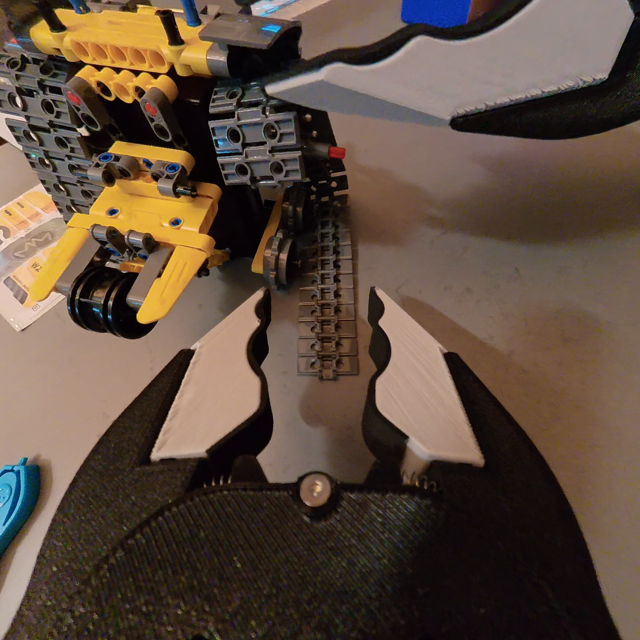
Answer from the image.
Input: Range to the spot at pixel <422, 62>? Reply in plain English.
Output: The z-distance from the camera to the spot at pixel <422, 62> is 0.078 meters.
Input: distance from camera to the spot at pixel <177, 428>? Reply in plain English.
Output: The spot at pixel <177, 428> lies at roughly 0.067 meters from the camera.
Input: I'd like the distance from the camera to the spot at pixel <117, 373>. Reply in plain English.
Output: The spot at pixel <117, 373> lies at roughly 0.170 meters from the camera.
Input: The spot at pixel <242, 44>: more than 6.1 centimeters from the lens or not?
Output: yes
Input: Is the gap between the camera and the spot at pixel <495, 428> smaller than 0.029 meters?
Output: no
